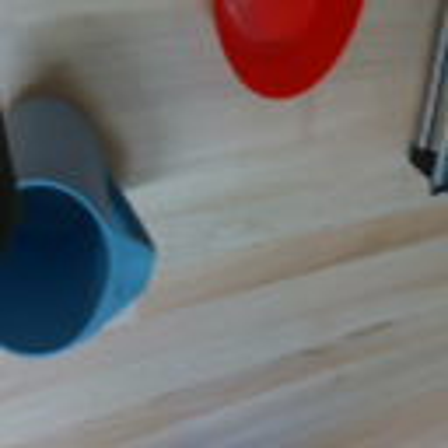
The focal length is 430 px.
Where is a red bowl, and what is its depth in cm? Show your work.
Pixel: (278, 50)
Endpoints: (225, 49), (341, 49)
Size in the image = 341 - 225 = 116 px
True size ≈ 9.6 cm
Depth = focal length × true size / size in the image = 430 × 9.6 / 116 = 35.6 cm
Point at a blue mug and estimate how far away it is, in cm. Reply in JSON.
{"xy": [78, 253], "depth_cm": 33.4}
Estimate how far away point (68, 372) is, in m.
0.415
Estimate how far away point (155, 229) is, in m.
0.396
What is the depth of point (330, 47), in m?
0.355
